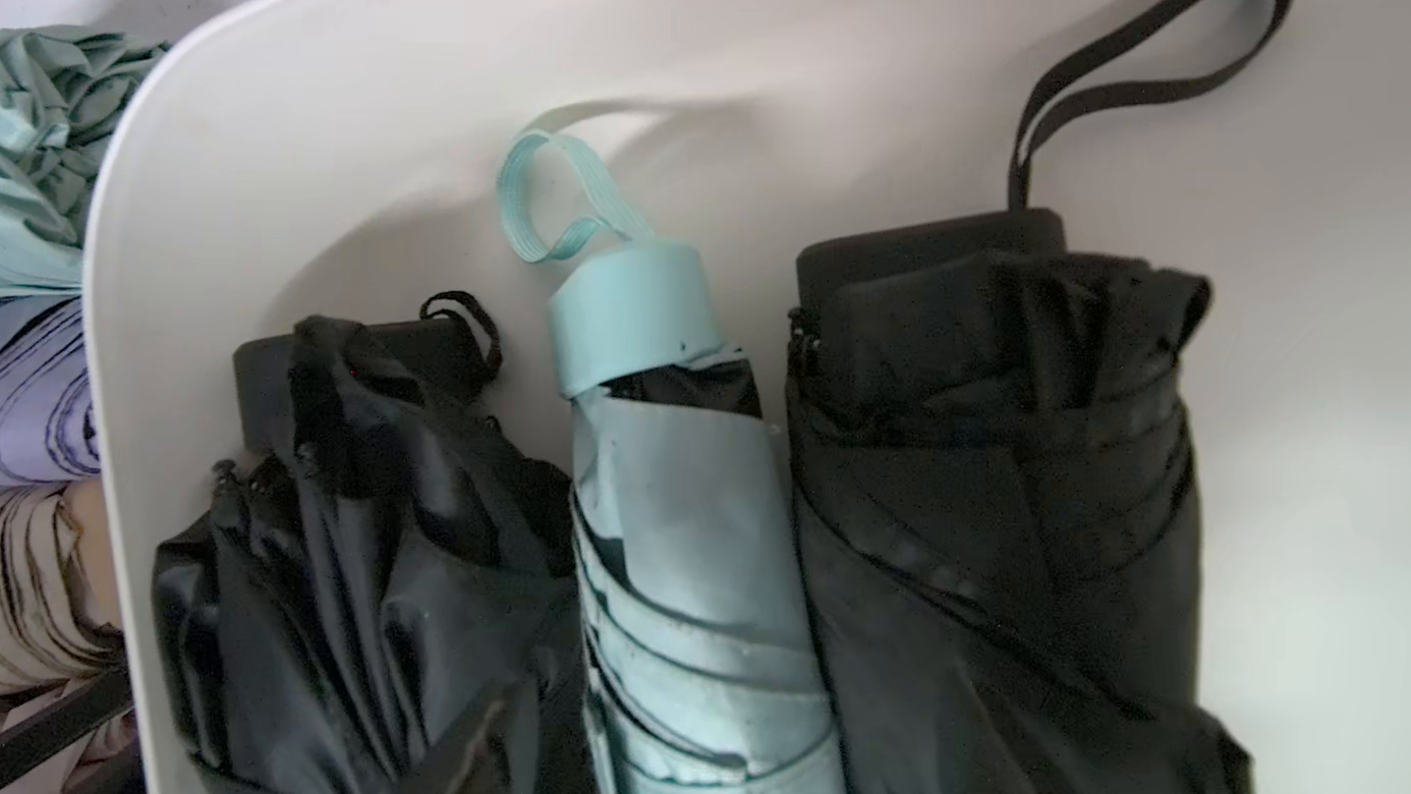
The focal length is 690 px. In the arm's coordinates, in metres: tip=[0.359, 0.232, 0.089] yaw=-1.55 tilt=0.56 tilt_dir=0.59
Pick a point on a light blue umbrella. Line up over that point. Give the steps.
Light blue umbrella: pixel (716, 748)
Where the gripper would land: (783, 627)
Error right in the image ≈ -0.010 m
Error up in the image ≈ -0.019 m
Image right, in the arm's axes = (cos(yaw), sin(yaw)) = (cos(-1.55), sin(-1.55)) = (0.021, -1.000)
Image up, in the arm's axes = (-sin(yaw), cos(yaw)) = (1.000, 0.021)
Move = error right × image right + error up × image up = -0.010 × (0.021, -1.000) + (-0.019) × (1.000, 0.021) = (-0.019, 0.010) m
Target = tip + move = (0.359, 0.232) + (-0.019, 0.010) = (0.340, 0.242) m
Distance to move = √((-0.019)² + 0.010²) = 0.021 m
Lined up already (within 0.02 m)? 0.021 ≥ 0.02, so no
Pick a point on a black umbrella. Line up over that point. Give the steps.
Black umbrella: pixel (986, 417)
Where the gripper would land: (783, 627)
Error right in the image ≈ 0.033 m
Error up in the image ≈ 0.037 m
Image right, in the arm's axes = (cos(yaw), sin(yaw)) = (cos(-1.55), sin(-1.55)) = (0.021, -1.000)
Image up, in the arm's axes = (-sin(yaw), cos(yaw)) = (1.000, 0.021)
Move = error right × image right + error up × image up = 0.033 × (0.021, -1.000) + 0.037 × (1.000, 0.021) = (0.038, -0.032) m
Target = tip + move = (0.359, 0.232) + (0.038, -0.032) = (0.397, 0.200) m
Distance to move = √(0.038² + (-0.032)²) = 0.050 m
Lined up already (within 0.02 m)? 0.050 ≥ 0.02, so no
